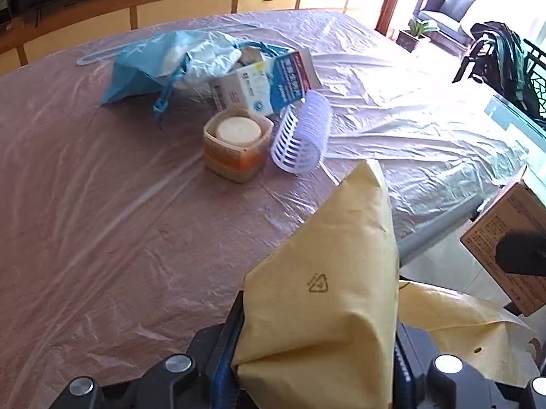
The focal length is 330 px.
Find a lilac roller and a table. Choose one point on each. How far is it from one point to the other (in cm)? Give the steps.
Lilac roller: pixel (304, 135), depth ~ 22.3 cm
Table: pixel (71, 222), depth ~ 18.5 cm
Gap in the image plane ~ 17.0 cm
Depth gap = 22.3 - 18.5 = 3.8 cm
Straight-line distance = sqrt(gap in the image plane**2 + depth gap**2) = sqrt(17.0**2 + 3.8**2) = 17.4 cm
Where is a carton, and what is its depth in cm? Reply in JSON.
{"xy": [261, 84], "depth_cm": 24.1}
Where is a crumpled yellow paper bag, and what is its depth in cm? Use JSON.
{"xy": [336, 303], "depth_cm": 8.0}
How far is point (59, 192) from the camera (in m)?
0.197
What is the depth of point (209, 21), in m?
0.410
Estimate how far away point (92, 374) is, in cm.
13.7
